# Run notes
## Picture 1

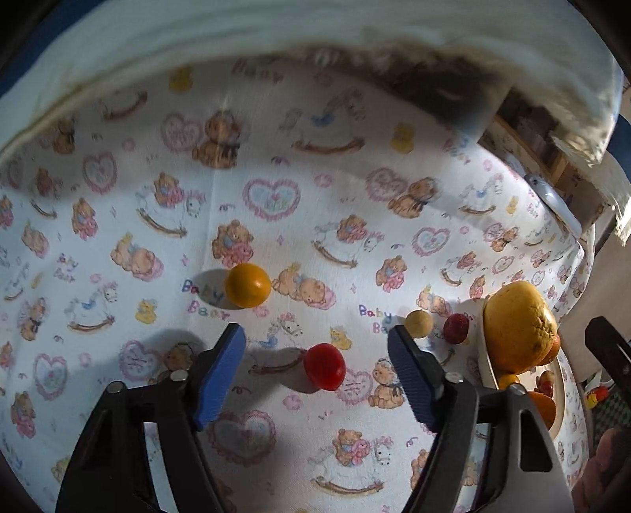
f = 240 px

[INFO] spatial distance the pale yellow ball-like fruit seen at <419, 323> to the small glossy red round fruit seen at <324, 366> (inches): 3.4
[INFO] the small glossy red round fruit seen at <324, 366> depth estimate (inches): 4.9
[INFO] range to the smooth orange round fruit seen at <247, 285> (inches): 5.6
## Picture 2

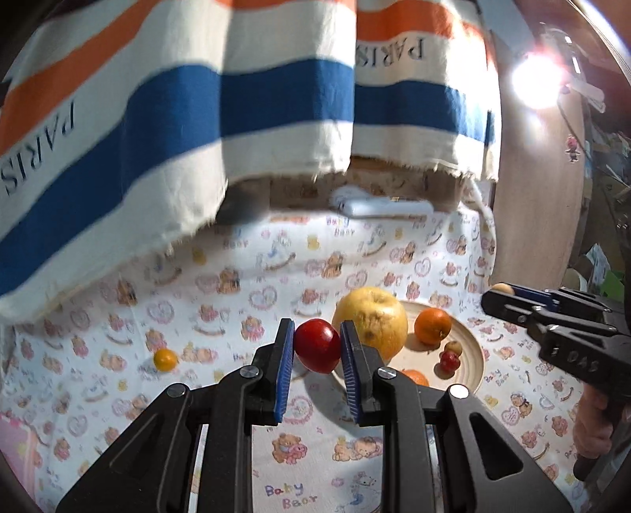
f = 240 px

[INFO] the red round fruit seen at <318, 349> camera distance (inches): 4.3
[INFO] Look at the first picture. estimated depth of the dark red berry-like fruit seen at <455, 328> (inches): 7.0
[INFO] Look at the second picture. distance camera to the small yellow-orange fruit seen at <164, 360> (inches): 8.9
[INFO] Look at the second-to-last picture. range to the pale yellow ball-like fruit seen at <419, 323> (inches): 6.7
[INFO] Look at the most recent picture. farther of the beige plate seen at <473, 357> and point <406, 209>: point <406, 209>
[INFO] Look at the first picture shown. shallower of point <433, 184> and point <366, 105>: point <366, 105>
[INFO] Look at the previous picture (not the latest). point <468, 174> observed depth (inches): 5.5
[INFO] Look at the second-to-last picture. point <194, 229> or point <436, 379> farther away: point <194, 229>
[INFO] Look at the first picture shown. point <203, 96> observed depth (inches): 3.8
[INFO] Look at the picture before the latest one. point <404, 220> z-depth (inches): 6.7
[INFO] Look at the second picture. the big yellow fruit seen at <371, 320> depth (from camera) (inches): 8.9
